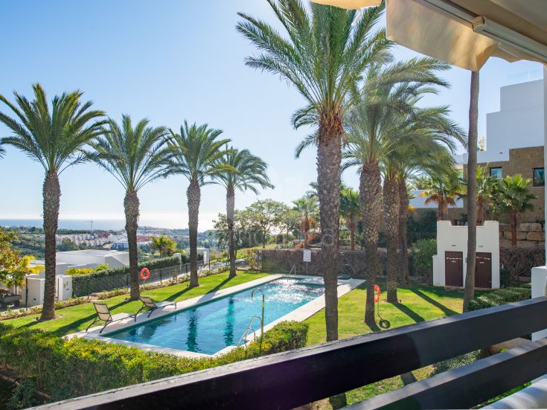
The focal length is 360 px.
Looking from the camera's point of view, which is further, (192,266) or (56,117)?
(192,266)

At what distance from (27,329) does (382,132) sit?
1186 cm

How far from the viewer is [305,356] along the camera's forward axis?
83 centimetres

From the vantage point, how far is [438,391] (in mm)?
1056

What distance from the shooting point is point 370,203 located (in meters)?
12.9

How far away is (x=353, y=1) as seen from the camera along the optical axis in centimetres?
143

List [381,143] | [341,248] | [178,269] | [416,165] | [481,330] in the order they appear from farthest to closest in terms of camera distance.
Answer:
1. [341,248]
2. [178,269]
3. [416,165]
4. [381,143]
5. [481,330]

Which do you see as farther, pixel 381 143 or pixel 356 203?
pixel 356 203

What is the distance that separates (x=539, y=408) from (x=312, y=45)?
859cm

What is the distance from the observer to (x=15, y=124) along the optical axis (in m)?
12.6

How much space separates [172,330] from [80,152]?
7.93 m

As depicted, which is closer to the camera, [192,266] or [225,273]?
[192,266]

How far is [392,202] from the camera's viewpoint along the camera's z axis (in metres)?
15.0

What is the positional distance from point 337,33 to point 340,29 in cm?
12

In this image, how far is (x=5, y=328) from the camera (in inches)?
328

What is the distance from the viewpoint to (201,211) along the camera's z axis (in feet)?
67.7

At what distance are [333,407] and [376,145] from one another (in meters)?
8.83

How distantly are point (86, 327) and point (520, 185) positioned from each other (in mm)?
21119

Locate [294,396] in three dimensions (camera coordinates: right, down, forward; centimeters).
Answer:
(5, 43, 80)

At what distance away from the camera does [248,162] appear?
2299 centimetres

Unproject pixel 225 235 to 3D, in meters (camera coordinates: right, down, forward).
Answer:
(-5.18, 3.33, 38.98)

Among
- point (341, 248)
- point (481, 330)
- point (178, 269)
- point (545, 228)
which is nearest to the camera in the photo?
point (481, 330)

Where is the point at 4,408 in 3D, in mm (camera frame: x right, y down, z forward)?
(-5326, 4030, 7060)
